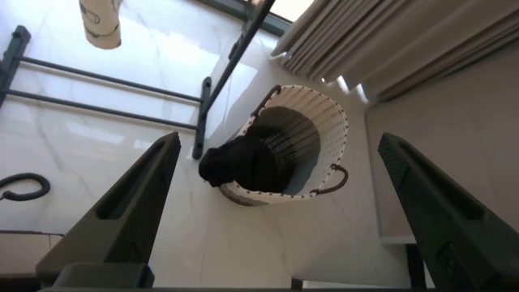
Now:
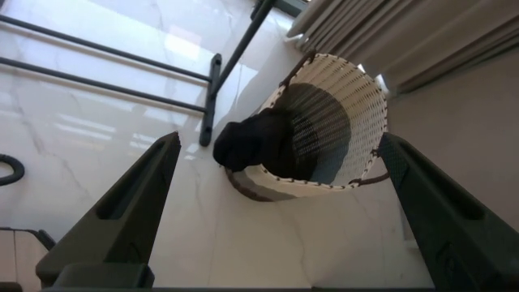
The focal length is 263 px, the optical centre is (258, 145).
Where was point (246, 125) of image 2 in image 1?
[221, 152]
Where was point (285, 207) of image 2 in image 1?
[268, 209]
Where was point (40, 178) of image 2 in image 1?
[62, 192]
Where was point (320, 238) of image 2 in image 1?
[300, 236]
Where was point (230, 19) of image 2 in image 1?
[220, 44]
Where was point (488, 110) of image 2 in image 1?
[451, 121]
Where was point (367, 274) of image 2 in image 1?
[343, 267]
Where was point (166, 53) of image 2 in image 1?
[163, 79]
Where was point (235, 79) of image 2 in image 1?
[224, 98]
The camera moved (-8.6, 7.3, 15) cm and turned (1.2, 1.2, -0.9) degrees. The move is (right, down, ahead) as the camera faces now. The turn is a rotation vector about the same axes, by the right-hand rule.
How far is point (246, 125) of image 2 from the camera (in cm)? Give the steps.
In image 1: (221, 152)
Lens distortion: small
Corrected for the turn = (221, 152) rotated by (-1.2, -1.2, 0.9) degrees = (215, 157)
Shift in y = 157 - 125 = 32 px
Pixels from centre = 157 - 145 = 12 px
Depth = (focal length * move down - pixels from centre * move ahead) / shift = (263 * 7.3 - 12 * 15) / 32 = (1919.9 - 180) / 32 = 1739.9 / 32 = 54.4 cm
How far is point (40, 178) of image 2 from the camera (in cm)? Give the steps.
In image 1: (62, 192)
Lens distortion: small
Corrected for the turn = (62, 192) rotated by (-1.2, -1.2, 0.9) degrees = (52, 195)
Shift in y = 195 - 178 = 17 px
Pixels from centre = 195 - 145 = 50 px
Depth = (focal length * move down - pixels from centre * move ahead) / shift = (263 * 7.3 - 50 * 15) / 17 = (1919.9 - 750) / 17 = 1169.9 / 17 = 68.8 cm
